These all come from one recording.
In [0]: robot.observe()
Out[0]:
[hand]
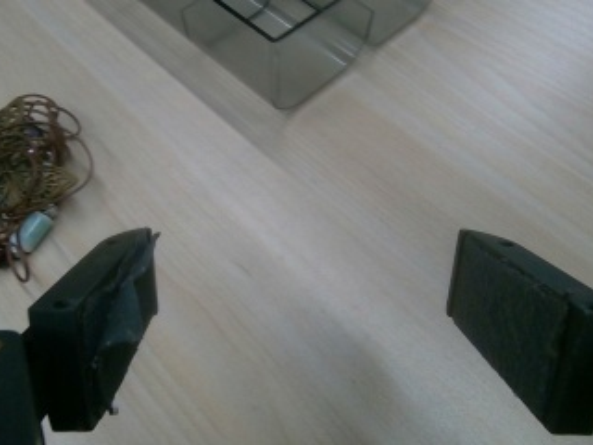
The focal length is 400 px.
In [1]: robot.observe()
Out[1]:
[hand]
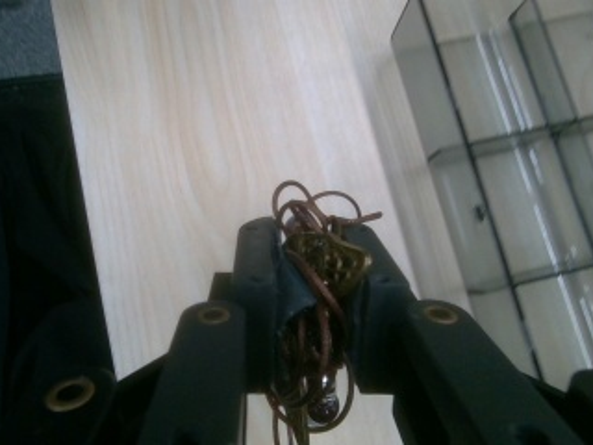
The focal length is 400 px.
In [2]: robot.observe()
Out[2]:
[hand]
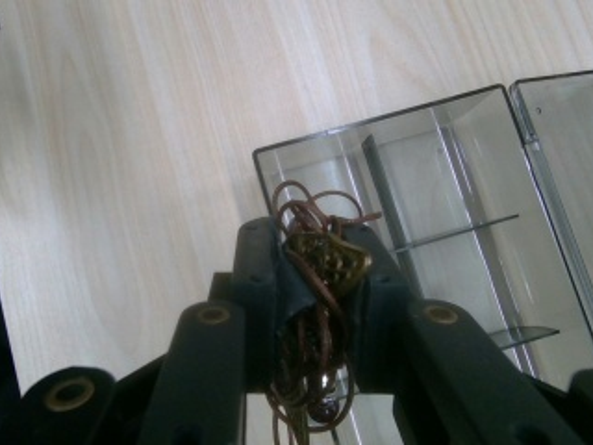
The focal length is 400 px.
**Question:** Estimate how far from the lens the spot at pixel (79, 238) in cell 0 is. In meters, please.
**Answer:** 0.153 metres.

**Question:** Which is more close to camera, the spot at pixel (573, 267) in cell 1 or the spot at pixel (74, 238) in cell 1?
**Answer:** The spot at pixel (573, 267) in cell 1.

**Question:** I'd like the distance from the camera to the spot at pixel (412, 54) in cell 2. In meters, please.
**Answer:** 0.239 metres.

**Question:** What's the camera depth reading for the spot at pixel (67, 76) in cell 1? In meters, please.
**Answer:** 0.186 metres.

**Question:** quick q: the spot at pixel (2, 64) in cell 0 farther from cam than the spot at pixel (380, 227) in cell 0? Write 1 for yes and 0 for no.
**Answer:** 1

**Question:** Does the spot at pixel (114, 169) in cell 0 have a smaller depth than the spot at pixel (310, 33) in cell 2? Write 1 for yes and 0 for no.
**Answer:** 1

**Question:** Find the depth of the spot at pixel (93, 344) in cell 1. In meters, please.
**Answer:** 0.250 metres.

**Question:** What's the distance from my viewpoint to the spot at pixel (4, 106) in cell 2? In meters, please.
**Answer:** 0.219 metres.

